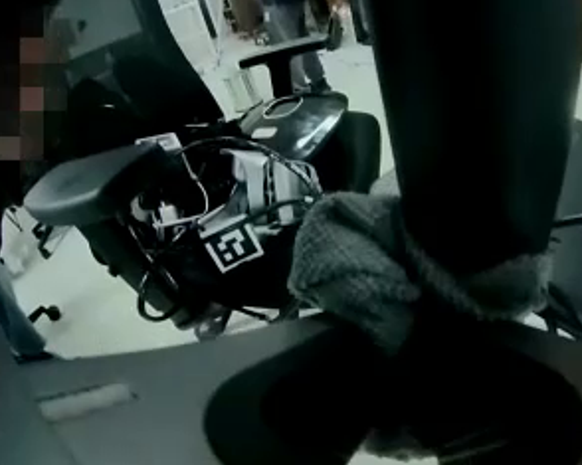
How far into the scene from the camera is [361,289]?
3.54 inches

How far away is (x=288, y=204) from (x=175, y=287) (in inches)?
8.56

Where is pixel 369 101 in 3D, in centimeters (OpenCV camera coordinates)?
(47.7, -85.2, 179.5)

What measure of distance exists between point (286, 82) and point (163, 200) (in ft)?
1.398

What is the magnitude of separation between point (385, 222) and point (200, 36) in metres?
4.613

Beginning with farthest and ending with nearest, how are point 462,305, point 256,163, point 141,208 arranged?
point 141,208, point 256,163, point 462,305

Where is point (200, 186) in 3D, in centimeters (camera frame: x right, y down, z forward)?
(-13.4, -6.3, 46.2)

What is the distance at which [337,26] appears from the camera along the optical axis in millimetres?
2931

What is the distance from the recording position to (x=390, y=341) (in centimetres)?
9.1

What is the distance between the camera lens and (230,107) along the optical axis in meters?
2.352

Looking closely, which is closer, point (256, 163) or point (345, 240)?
point (345, 240)

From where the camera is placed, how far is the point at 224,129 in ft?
1.834

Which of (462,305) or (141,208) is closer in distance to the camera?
(462,305)

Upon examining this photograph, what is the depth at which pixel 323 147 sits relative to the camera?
1.438 ft

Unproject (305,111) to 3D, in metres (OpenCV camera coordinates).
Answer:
(0.017, -0.209, 0.506)

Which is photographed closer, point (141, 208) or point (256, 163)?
point (256, 163)

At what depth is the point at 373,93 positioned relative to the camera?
184.0cm

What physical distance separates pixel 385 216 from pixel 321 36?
0.634 m

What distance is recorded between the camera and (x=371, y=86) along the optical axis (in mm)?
1938

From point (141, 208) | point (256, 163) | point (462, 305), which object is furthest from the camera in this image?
point (141, 208)

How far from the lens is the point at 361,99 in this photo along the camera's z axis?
186.2 centimetres

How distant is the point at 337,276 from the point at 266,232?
0.298 meters
